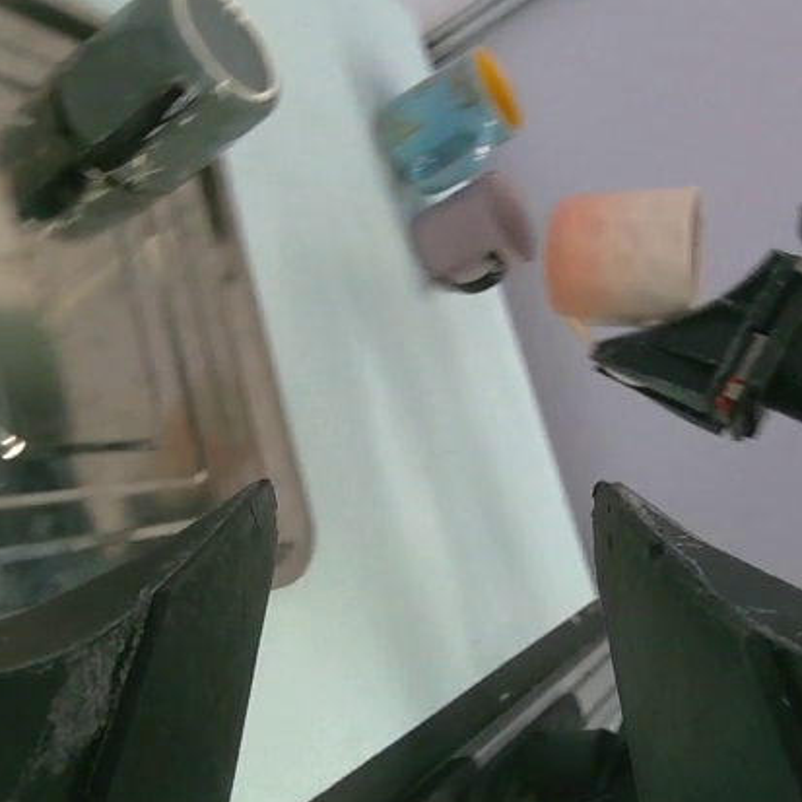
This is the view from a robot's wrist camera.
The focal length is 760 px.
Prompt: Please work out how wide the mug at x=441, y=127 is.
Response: Roughly 13.1 cm

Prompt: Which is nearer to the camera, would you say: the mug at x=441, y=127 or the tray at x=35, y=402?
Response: The tray

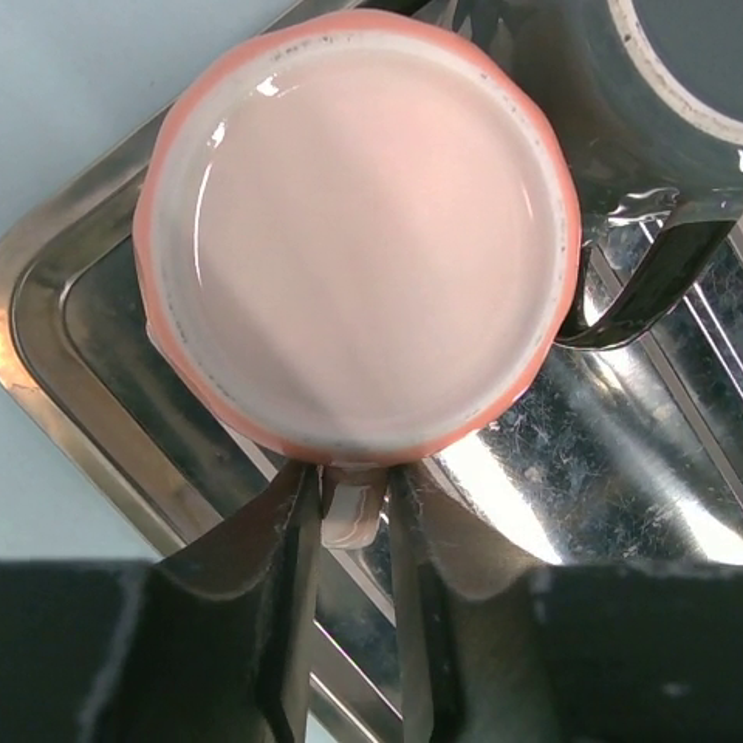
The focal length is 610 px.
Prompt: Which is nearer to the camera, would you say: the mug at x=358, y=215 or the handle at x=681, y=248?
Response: The mug

